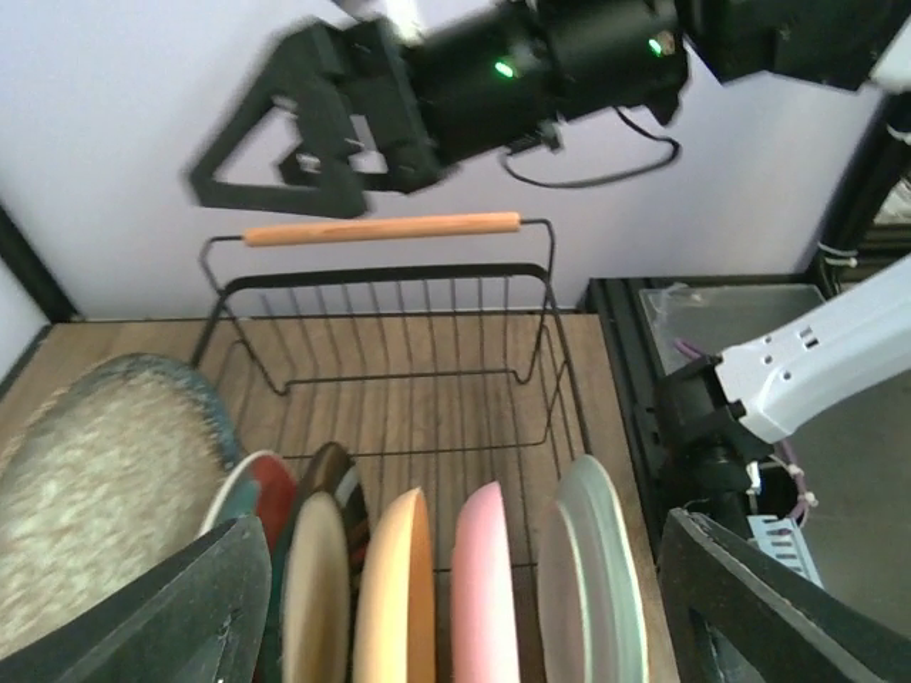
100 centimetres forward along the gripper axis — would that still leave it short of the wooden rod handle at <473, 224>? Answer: no
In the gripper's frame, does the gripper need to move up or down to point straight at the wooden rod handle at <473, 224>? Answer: down
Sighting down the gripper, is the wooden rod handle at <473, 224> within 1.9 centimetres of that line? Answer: no
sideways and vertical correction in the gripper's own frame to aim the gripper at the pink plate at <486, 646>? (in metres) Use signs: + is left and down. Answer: [-0.010, 0.153]
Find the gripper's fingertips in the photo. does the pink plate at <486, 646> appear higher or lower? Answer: lower
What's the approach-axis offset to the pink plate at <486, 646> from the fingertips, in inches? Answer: 3.8
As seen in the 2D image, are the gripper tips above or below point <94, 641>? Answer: above
